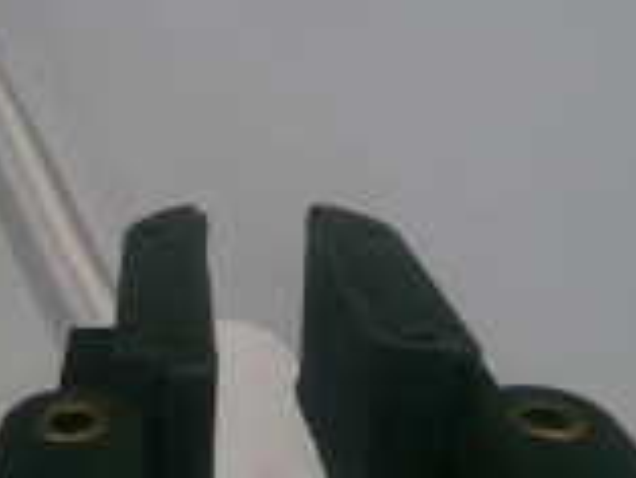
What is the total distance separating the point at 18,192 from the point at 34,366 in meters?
0.062

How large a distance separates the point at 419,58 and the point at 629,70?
0.242 feet

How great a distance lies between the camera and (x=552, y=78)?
32.6cm

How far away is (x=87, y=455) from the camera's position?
64 mm

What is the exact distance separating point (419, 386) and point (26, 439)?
3.4 centimetres

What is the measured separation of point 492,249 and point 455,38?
92 mm

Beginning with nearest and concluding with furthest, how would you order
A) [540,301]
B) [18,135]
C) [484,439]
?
[484,439] < [18,135] < [540,301]

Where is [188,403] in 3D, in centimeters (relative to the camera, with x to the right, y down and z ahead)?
(-1.1, 1.4, 7.2)

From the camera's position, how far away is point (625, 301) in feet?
0.902

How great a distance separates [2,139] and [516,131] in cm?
17.1

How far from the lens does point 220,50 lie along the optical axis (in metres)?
0.314

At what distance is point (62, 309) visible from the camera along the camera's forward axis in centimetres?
24.5

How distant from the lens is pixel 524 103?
31.7 cm

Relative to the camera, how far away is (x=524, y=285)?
0.274 meters

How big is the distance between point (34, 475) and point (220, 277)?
0.199 meters

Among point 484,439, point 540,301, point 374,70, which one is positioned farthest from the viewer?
point 374,70

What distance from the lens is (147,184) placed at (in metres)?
0.275

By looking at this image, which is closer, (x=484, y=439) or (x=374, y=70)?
(x=484, y=439)

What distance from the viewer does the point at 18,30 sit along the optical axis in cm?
30.7

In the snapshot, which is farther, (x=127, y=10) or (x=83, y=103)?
(x=127, y=10)

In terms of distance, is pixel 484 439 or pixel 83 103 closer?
pixel 484 439

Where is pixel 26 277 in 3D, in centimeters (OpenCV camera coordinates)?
(-8.6, 1.1, 24.9)

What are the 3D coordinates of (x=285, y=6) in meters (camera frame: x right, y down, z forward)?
(-0.013, -0.088, 0.332)
